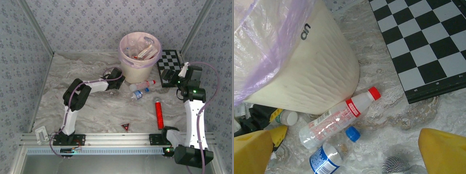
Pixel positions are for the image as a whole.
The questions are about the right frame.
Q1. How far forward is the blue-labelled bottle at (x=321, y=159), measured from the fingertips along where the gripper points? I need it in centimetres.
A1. 14.3 cm ahead.

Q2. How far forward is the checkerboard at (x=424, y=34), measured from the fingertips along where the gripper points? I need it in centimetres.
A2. 27.5 cm ahead.

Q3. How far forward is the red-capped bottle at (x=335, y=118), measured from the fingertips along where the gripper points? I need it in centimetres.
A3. 20.4 cm ahead.

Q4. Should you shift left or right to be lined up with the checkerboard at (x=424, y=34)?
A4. The checkerboard at (x=424, y=34)? right.

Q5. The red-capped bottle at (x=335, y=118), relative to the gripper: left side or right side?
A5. Left!

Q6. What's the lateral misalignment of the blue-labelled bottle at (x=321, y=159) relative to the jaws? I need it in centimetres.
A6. That's 4.5 cm left.

